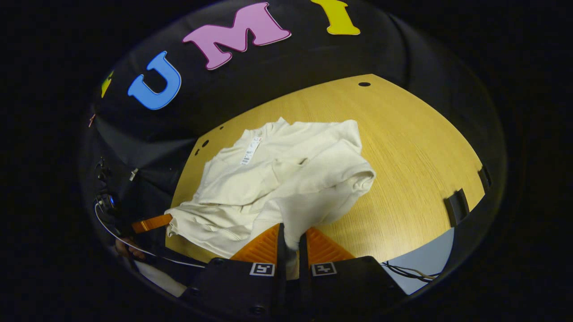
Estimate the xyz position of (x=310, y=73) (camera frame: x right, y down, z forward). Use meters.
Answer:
(0.103, -0.476, 0.527)

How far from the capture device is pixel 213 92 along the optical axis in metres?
0.517

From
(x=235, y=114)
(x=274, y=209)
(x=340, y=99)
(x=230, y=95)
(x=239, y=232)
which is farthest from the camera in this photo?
(x=235, y=114)

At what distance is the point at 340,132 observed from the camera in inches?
12.76

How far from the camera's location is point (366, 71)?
1.669 ft

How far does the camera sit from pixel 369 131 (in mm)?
324

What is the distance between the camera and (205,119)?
654 mm

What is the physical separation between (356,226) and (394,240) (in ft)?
0.275

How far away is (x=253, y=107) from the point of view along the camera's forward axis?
67.0 centimetres

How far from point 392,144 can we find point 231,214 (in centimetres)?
42.7

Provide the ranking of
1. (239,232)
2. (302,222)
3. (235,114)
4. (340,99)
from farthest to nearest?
(235,114)
(340,99)
(239,232)
(302,222)

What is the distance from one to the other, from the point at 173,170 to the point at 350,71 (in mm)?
1308

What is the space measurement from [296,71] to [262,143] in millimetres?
409

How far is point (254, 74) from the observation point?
485mm

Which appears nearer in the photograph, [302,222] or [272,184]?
[302,222]

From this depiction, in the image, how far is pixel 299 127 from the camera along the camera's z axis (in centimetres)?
42.4

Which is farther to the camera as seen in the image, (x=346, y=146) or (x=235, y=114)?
(x=235, y=114)

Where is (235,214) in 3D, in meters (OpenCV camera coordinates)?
(-0.121, 0.133, 0.300)

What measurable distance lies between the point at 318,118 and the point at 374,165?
0.255 meters

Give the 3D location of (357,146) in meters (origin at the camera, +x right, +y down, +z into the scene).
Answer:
(0.144, -0.043, 0.271)

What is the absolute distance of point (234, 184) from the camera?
0.312m

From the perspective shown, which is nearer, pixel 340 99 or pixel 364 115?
pixel 364 115

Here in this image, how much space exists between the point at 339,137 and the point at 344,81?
18.63 inches
